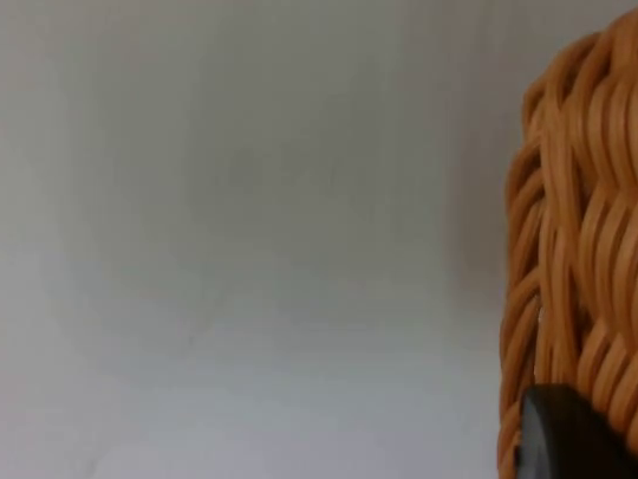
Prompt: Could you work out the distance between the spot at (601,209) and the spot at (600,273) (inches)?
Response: ~0.3 in

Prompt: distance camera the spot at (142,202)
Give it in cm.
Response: I'd estimate 21.0 cm.

